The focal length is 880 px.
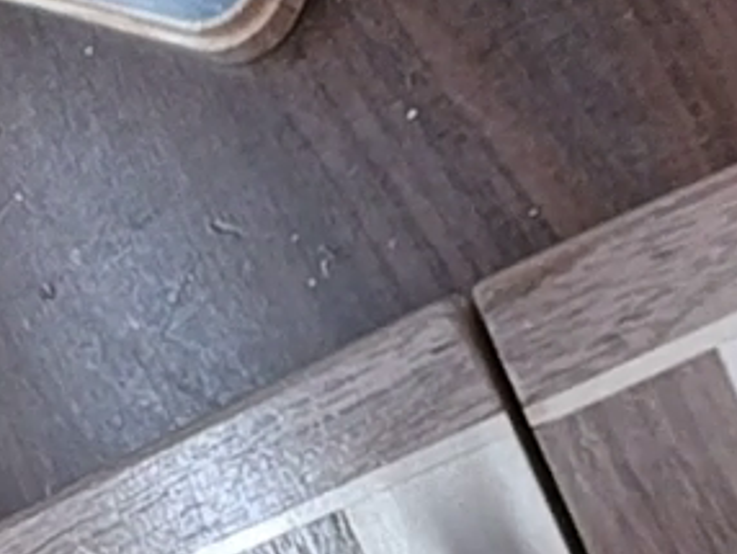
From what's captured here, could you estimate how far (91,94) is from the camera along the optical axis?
168 millimetres

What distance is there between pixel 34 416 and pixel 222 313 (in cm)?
4.7

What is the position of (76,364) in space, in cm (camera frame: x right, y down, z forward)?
(-5.8, 1.6, 16.5)

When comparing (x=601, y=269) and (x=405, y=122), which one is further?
(x=405, y=122)

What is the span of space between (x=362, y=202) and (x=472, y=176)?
0.020 meters

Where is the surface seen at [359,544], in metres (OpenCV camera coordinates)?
(-0.002, 0.038, 0.122)

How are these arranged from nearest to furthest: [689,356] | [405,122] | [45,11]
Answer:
[689,356]
[405,122]
[45,11]

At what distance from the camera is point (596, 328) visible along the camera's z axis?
0.378 feet

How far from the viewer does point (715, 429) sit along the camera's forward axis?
0.362 ft

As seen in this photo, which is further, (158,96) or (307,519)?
(158,96)

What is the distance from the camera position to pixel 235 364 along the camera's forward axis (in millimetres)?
156

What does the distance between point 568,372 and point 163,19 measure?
0.302ft

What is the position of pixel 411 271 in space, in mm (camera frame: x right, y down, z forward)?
(7, -1, 149)

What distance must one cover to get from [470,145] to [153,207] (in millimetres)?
60

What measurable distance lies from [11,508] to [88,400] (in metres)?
0.031

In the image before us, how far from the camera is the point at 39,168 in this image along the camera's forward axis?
171 millimetres

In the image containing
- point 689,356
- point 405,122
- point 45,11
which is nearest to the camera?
point 689,356

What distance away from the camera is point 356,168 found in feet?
0.502

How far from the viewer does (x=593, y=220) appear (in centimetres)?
14.2

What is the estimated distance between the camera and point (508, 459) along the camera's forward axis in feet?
0.385

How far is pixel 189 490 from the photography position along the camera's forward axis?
0.130 meters

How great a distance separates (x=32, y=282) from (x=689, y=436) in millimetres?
128

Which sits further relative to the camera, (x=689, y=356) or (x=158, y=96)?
(x=158, y=96)
